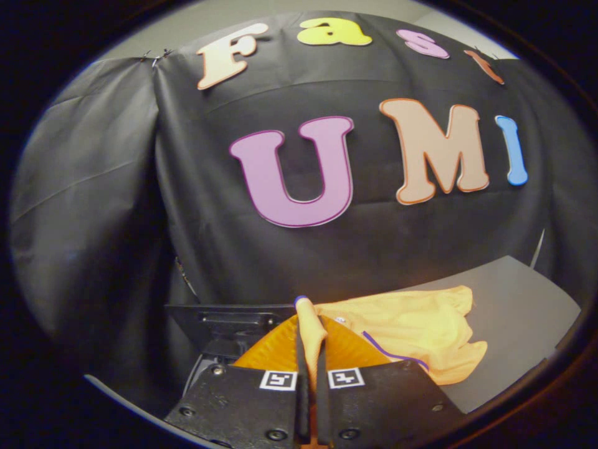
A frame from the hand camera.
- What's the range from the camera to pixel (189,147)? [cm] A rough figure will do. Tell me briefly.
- From the lens, pixel (189,147) is about 45 cm away.
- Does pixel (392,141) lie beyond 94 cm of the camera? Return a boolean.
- False
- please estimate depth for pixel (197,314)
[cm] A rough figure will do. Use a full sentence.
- Relative to the camera, pixel (197,314) sits at a depth of 33 cm.
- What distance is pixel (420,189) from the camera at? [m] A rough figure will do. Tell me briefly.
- Pixel (420,189) appears at a camera distance of 0.43 m.
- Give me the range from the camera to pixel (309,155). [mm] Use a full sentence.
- In this image, the depth of pixel (309,155) is roughly 447 mm.
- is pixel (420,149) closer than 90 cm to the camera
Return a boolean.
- True
